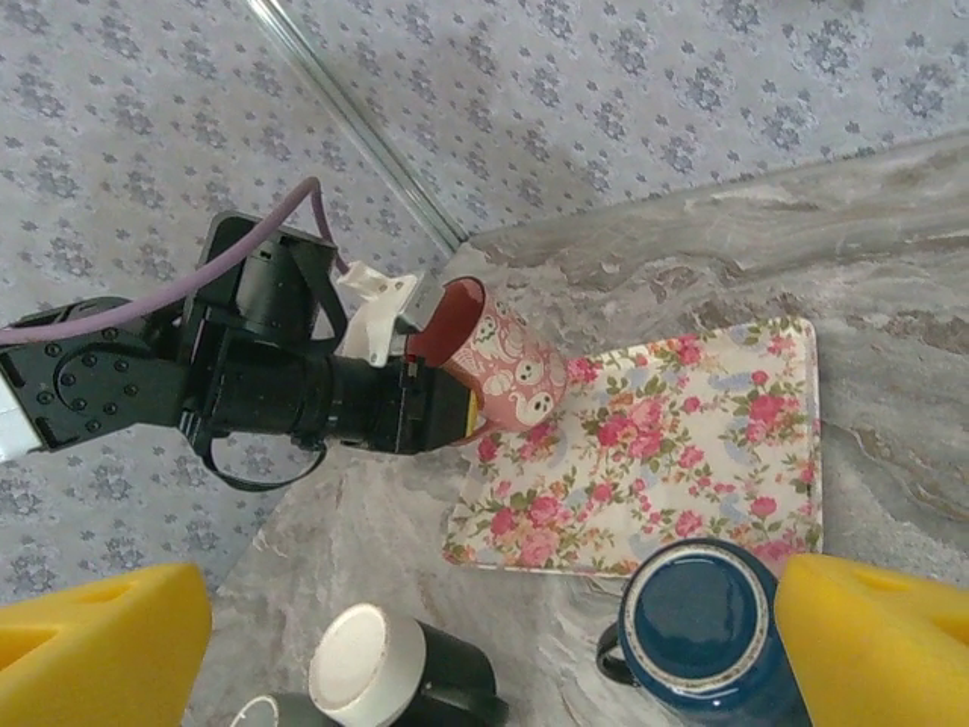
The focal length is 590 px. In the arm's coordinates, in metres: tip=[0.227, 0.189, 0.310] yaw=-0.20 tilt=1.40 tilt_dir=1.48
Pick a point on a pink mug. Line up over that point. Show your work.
Pink mug: at (512, 373)
Going straight down, the gripper lands: below the image
Offset right in the image ≈ -0.093 m
Offset up in the image ≈ 0.309 m
Image right, in the arm's axes = (cos(yaw), sin(yaw)) = (cos(-0.20), sin(-0.20)) = (0.980, -0.199)
Image up, in the arm's axes = (-sin(yaw), cos(yaw)) = (0.199, 0.980)
Move = offset right * image right + offset up * image up = -0.093 * (0.980, -0.199) + 0.309 * (0.199, 0.980) = (-0.030, 0.321) m
Target = tip + move = (0.227, 0.189) + (-0.030, 0.321) = (0.197, 0.510) m
Distance to move = sqrt((-0.030)^2 + 0.321^2) = 0.322 m
Lined up before moving (within 0.02 m)? 0.322 >= 0.02, so no
